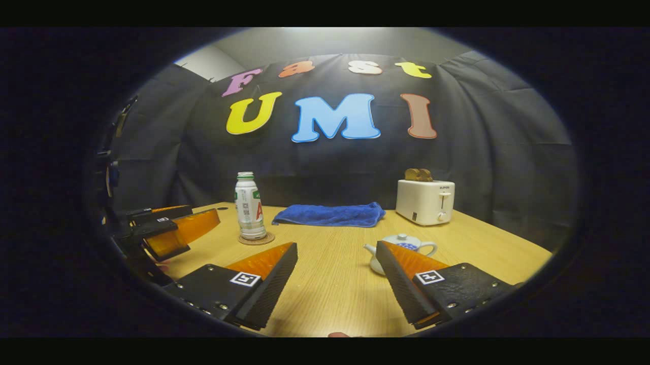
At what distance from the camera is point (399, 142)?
0.601m

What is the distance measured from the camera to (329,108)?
25.37 inches

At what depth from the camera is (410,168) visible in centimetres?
60.8

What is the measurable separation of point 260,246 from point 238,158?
1.957 feet

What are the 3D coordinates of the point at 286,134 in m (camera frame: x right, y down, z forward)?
(-0.177, -0.270, 0.678)

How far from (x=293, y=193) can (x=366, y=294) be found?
0.596 m

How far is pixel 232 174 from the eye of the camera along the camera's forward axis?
2.403ft

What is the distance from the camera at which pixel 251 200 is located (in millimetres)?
322

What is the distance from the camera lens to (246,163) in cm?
72.5

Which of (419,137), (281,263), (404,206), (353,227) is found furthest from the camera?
(419,137)

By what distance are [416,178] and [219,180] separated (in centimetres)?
88.9

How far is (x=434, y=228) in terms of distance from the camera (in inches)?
14.86

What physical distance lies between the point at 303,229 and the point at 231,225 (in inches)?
9.68

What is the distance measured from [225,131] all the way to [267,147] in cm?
30.8

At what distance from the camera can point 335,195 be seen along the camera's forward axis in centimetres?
67.5

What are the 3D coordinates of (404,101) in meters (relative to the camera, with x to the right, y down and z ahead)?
(0.364, -0.451, 0.584)

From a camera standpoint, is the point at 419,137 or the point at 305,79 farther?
the point at 305,79

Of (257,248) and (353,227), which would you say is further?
(353,227)

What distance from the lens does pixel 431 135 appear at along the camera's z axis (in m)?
0.573

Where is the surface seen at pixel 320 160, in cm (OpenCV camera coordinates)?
(-2.2, -12.1, 66.0)

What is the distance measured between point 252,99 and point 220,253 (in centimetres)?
88.7

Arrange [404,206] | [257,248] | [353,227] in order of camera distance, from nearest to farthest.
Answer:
[257,248]
[353,227]
[404,206]
